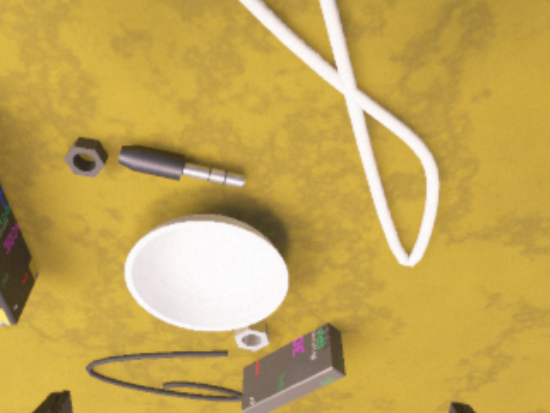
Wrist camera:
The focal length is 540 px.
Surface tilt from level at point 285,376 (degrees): 90
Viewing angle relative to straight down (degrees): 41
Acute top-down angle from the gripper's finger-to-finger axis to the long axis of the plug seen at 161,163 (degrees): 14
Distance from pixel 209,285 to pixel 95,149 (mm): 105
